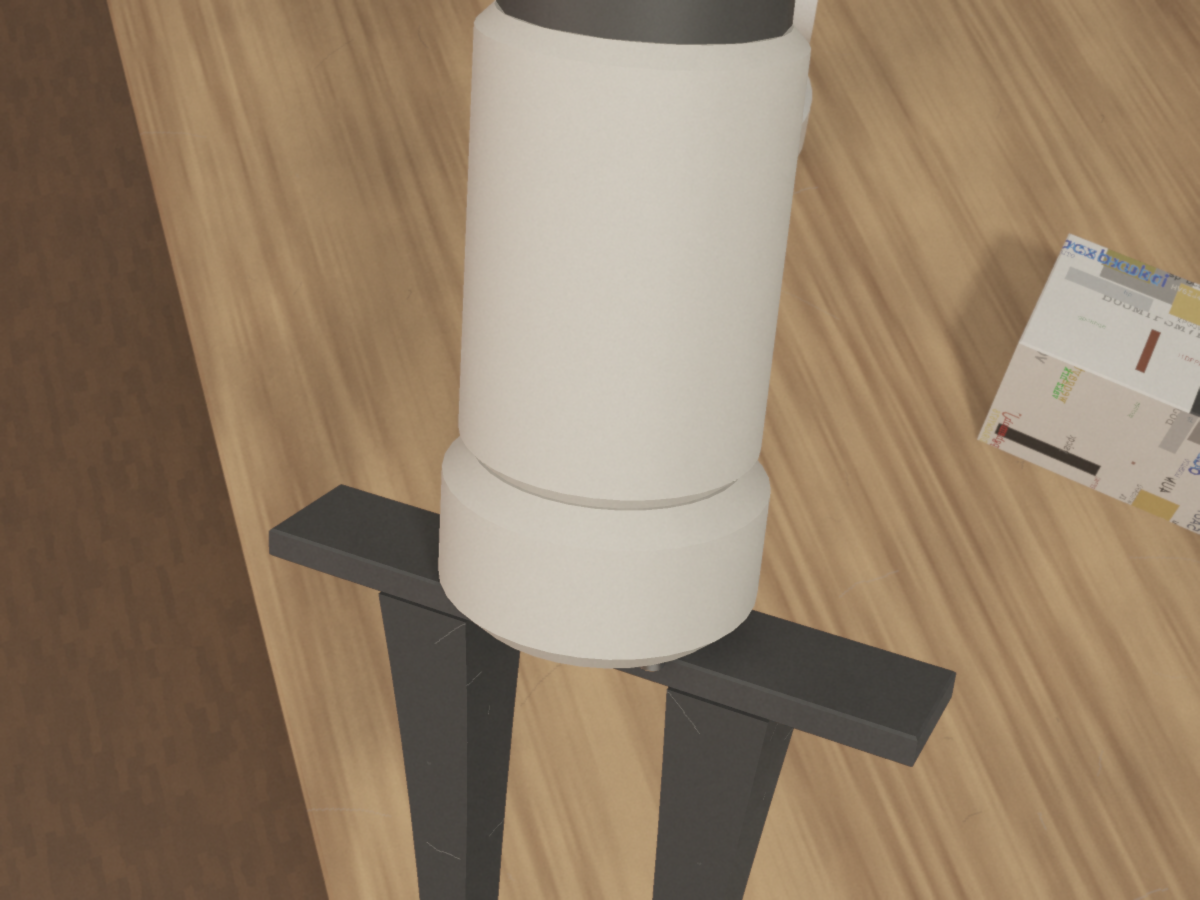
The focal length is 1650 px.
Prompt: What's the distance from my viewpoint to the spot at pixel (640, 822)? Tell me briefly.
Response: Roughly 63.8 cm from the viewpoint.

Prompt: Based on this photo, what's the distance between the spot at pixel (1037, 458) and the spot at pixel (1083, 244)? Tell me briefly.
Response: Best guess: 9.5 cm.

Prompt: State how much farther from the camera the spot at pixel (649, 791) is than the spot at pixel (716, 209). Answer in a sentence.
Response: Depth difference is 40.0 cm.

Prompt: Judging from the image, how far is the spot at pixel (640, 822) from the spot at pixel (649, 791)? Tell me briefly.
Response: Best guess: 1.3 cm.

Prompt: The spot at pixel (802, 219) to the spot at pixel (1182, 333), how far? Tell me briefly.
Response: Estimated: 19.5 cm.

Prompt: Is the spot at pixel (1182, 333) out past 30 cm from the camera? True or false?
Response: True.

Prompt: Please tell me the depth of the spot at pixel (1083, 244) as seen from the camera. Answer in a sentence.
Response: The camera is 68.4 cm from the spot at pixel (1083, 244).

